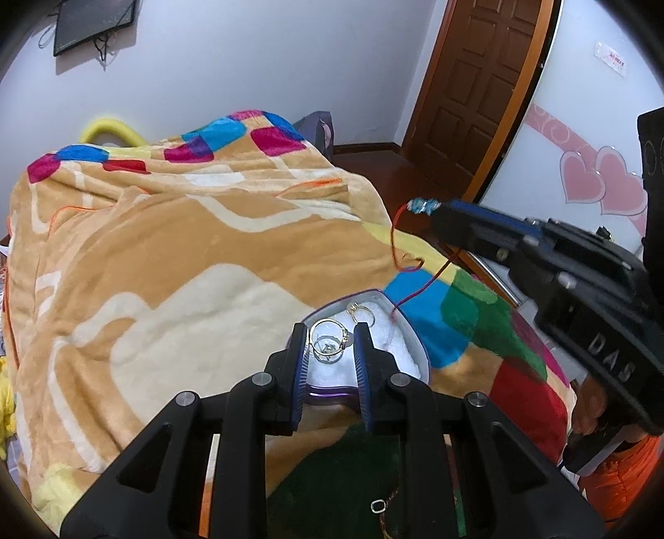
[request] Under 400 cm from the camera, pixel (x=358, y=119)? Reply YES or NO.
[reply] YES
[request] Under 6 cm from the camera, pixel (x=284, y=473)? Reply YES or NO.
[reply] NO
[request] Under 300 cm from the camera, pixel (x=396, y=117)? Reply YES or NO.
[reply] YES
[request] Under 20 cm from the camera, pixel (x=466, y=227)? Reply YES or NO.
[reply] YES
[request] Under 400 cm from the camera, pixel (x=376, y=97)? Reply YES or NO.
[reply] YES
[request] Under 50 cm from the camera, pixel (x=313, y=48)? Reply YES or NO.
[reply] NO
